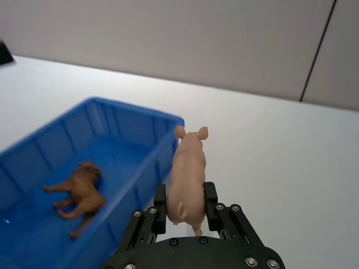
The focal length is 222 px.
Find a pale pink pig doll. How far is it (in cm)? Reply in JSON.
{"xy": [188, 171], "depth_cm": 16.8}
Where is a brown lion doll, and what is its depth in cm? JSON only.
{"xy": [79, 193], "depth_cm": 26.8}
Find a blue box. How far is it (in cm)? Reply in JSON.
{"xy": [33, 152], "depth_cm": 29.7}
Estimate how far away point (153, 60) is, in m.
0.580
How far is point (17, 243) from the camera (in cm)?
25.0
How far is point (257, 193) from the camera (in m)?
0.300
